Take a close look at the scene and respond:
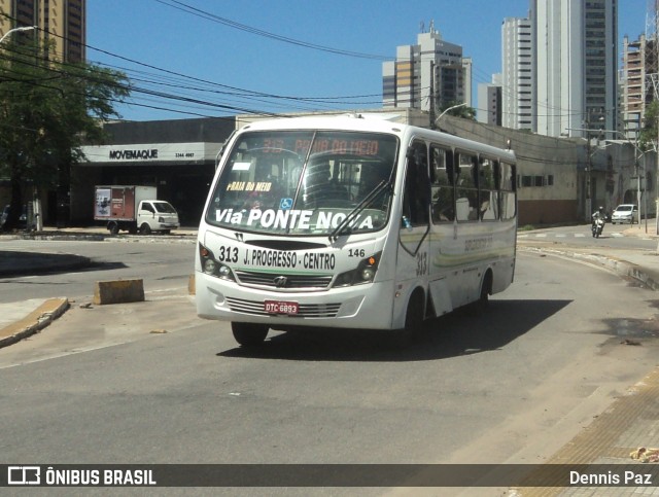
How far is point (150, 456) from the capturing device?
20.7 ft

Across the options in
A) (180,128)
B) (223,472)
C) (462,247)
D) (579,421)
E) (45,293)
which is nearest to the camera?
(223,472)

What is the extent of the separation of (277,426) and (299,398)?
1049 millimetres

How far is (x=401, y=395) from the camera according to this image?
333 inches

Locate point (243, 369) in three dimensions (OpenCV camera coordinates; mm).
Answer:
(-919, 1299, 9734)

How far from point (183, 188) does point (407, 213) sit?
5737 centimetres

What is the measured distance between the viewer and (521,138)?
72188 millimetres

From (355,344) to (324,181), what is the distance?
2352mm

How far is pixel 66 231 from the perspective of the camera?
5875cm

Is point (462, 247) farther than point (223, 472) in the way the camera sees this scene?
Yes

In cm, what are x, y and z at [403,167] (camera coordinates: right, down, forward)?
(86, -95, 1059)

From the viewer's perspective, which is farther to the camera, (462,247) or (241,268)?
(462,247)

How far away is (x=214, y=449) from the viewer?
6.53 m

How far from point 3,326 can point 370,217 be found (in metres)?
6.27

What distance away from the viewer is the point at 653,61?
58.3m

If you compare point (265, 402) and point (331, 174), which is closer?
point (265, 402)

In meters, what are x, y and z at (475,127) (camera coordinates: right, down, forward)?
(10.15, -8.46, 63.44)

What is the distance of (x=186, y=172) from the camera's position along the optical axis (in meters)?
65.6

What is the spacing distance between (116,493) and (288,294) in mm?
4606

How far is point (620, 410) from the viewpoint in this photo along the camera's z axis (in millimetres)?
7633

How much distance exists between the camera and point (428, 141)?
1159 cm

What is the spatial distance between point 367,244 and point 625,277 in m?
15.6

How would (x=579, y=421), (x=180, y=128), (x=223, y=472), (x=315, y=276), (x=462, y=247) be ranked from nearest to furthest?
1. (x=223, y=472)
2. (x=579, y=421)
3. (x=315, y=276)
4. (x=462, y=247)
5. (x=180, y=128)
